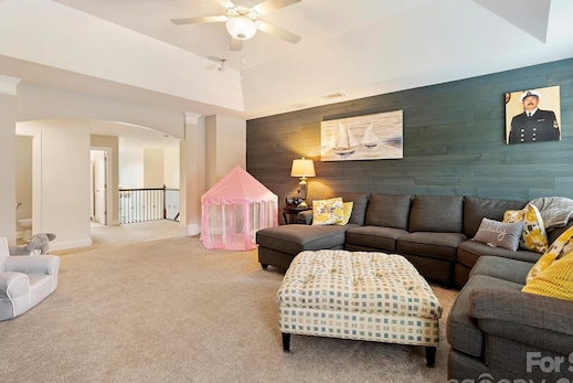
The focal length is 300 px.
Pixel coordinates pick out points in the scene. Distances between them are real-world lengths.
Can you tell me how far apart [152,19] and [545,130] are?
4.58m

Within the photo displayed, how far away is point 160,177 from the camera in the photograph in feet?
37.6

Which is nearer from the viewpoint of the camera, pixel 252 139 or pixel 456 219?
pixel 456 219

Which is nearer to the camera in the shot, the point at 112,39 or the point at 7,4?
the point at 7,4

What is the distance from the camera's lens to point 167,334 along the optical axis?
90.4 inches

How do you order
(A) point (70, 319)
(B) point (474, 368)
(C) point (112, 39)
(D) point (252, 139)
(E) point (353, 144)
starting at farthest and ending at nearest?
(D) point (252, 139)
(E) point (353, 144)
(C) point (112, 39)
(A) point (70, 319)
(B) point (474, 368)

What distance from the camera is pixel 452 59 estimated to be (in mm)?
3304

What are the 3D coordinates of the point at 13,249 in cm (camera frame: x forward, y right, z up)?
(338, -308, -65)

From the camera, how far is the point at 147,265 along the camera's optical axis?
158 inches

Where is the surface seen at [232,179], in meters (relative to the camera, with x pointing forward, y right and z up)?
(5.22, -0.96, 0.22)

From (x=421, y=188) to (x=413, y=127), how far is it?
0.89 meters

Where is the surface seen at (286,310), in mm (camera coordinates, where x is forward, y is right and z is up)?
(2032, -1, -801)

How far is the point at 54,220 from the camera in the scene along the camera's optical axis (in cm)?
505

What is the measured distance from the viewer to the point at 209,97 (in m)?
4.97

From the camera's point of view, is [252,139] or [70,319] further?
[252,139]

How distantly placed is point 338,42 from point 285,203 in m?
3.06

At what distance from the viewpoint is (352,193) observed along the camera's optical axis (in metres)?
4.77

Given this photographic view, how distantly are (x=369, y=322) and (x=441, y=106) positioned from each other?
3.33 m

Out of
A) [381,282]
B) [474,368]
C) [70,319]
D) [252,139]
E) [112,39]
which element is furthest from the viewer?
[252,139]

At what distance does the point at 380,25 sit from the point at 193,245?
14.0 feet

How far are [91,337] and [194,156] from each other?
13.8 ft

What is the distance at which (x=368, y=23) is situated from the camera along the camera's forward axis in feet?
10.6

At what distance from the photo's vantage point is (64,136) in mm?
5138
